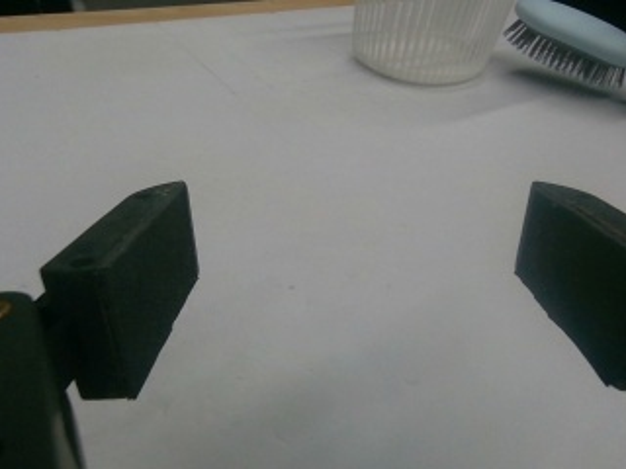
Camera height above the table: 5.5 inches
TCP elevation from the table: 2.8 inches
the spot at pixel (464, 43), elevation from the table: 1.5 inches
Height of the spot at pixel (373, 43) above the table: 1.0 inches
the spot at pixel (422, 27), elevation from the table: 1.9 inches
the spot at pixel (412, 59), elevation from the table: 0.9 inches
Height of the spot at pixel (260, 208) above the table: 0.0 inches
